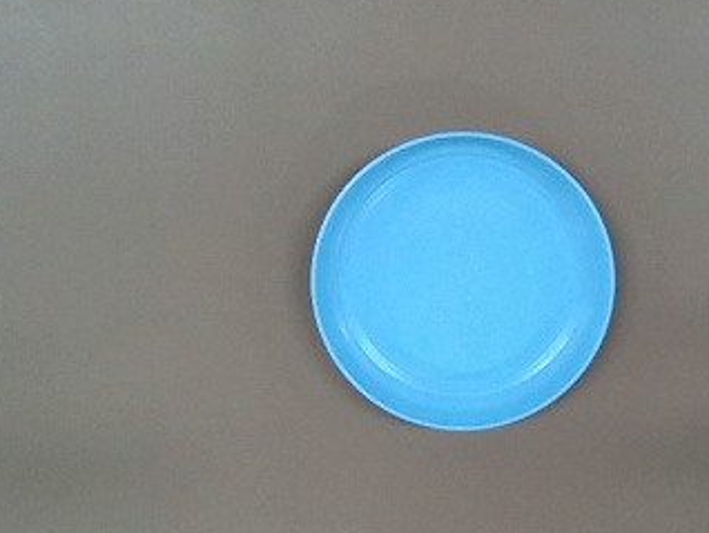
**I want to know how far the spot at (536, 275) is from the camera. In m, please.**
0.573 meters

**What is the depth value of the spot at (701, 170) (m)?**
0.556 meters

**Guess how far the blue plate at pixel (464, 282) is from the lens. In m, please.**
0.579 meters

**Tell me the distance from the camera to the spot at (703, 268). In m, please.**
0.566 meters

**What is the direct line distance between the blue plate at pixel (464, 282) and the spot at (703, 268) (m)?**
0.163 meters

